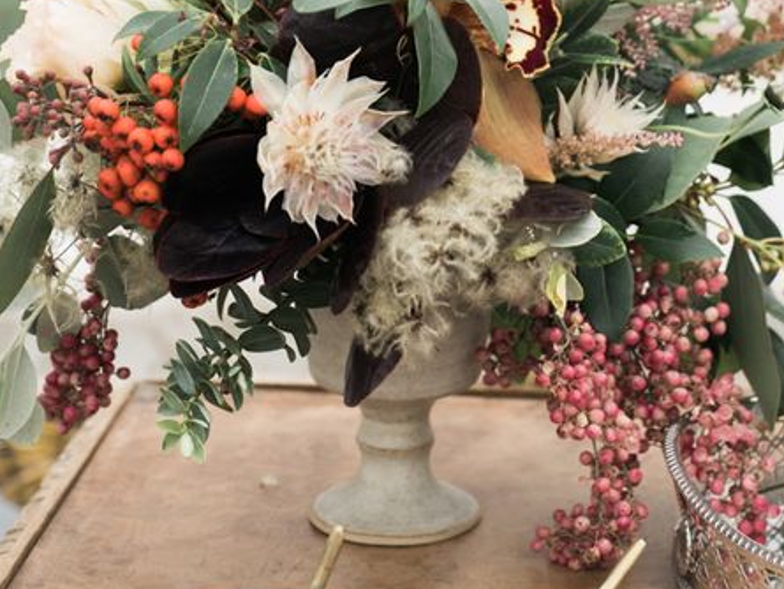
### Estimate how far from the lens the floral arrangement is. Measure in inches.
42.1 in

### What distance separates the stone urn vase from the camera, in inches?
48.9 in

